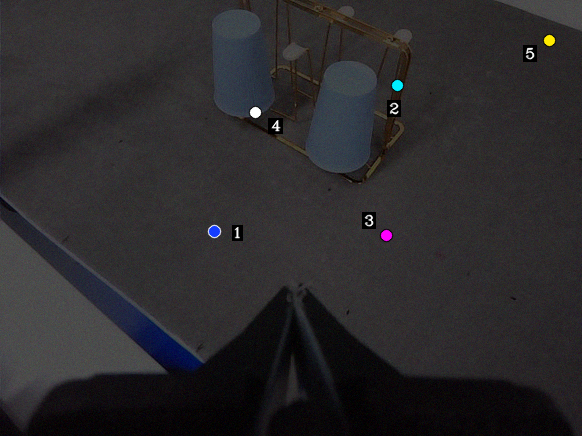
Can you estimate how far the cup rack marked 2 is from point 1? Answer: Around 0.272 m, point to point.
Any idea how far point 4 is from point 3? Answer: About 0.230 m, straight-line.
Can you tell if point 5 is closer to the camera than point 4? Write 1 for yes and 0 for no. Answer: 0
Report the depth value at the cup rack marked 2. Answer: Looks like 0.455 m.
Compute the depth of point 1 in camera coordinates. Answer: Estimated at 0.500 m.
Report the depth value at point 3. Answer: 0.498 m from the camera.
